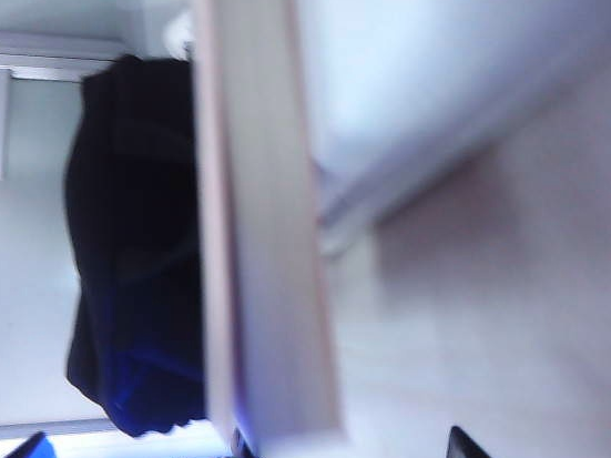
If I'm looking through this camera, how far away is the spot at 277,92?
I'd estimate 116 millimetres.
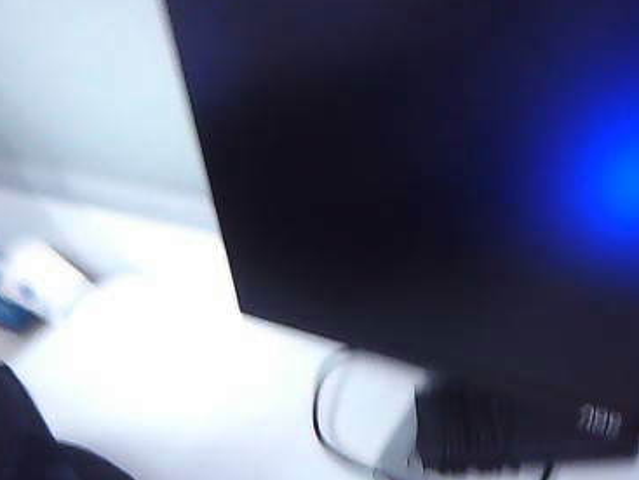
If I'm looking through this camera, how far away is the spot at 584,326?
I'd estimate 467 millimetres.
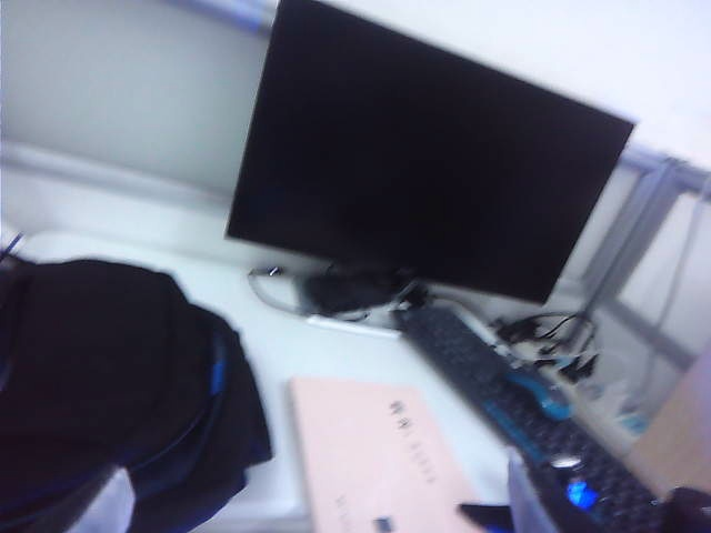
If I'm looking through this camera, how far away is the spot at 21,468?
I'd estimate 276 millimetres.
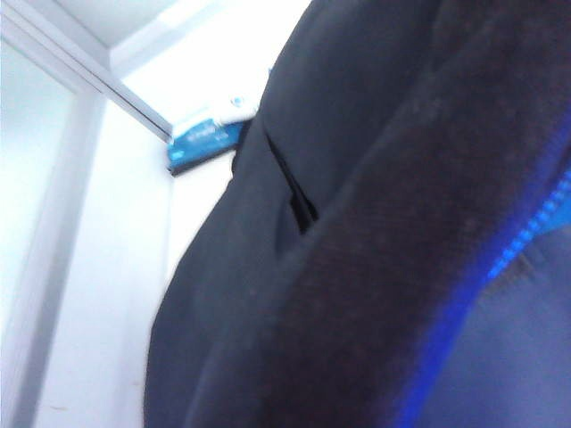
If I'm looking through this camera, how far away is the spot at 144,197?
I'd estimate 537 millimetres.
